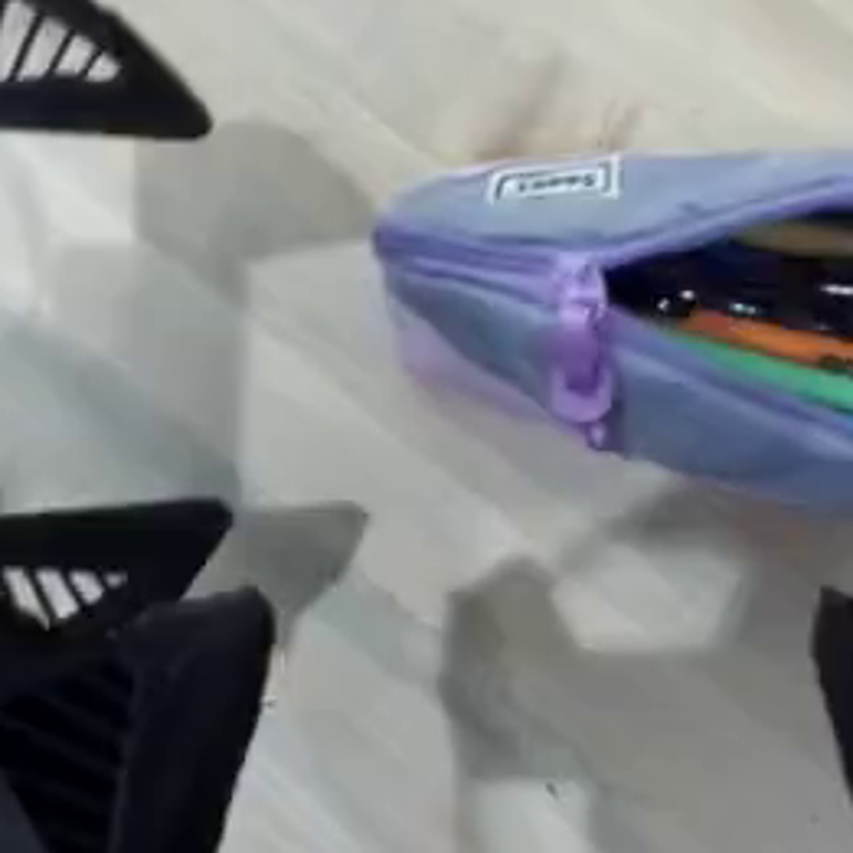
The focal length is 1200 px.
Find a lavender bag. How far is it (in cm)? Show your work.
Location: (782, 207)
Opposite edges: (758, 155), (758, 485)
Span in the image = 485 - 155 = 330 px
Actual span: about 8.6 cm
Distance = focal length * actual span / span in the image = 1200 * 8.6 / 330 = 31.3 cm
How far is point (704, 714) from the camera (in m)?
0.40
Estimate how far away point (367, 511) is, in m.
0.42
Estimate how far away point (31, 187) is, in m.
0.44
